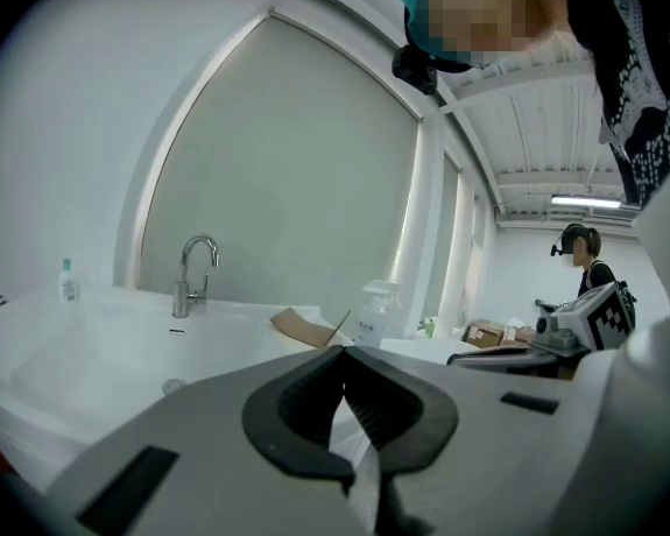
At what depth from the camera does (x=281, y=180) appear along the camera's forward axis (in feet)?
2.405

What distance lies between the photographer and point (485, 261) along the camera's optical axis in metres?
2.195

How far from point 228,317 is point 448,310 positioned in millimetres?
2100

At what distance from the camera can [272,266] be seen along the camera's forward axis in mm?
784

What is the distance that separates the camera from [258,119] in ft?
1.998

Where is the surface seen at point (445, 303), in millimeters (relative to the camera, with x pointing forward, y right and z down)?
(1792, 1276, 425)

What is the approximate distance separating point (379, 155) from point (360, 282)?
863 mm

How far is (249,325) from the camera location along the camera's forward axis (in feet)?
1.784

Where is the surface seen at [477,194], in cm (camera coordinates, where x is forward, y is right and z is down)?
(203.0, 213.5, -110.1)

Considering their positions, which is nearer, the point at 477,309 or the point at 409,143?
the point at 409,143

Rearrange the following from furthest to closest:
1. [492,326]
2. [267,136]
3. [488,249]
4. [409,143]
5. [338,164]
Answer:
1. [488,249]
2. [492,326]
3. [409,143]
4. [338,164]
5. [267,136]

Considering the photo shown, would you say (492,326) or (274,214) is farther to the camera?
(492,326)

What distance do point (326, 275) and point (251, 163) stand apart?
26.10 inches

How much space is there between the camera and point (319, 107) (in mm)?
743

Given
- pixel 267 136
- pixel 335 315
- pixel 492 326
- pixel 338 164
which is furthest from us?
pixel 492 326

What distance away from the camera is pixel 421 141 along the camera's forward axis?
119.6 cm

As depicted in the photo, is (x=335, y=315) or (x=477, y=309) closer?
(x=335, y=315)

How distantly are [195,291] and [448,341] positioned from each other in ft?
5.677

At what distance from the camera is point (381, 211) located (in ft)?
3.631

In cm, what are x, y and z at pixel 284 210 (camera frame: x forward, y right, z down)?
(77.0, -23.4, -26.6)

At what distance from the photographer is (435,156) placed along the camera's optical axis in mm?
1129

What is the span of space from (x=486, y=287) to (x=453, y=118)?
2.679 m

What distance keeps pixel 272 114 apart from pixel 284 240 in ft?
2.033
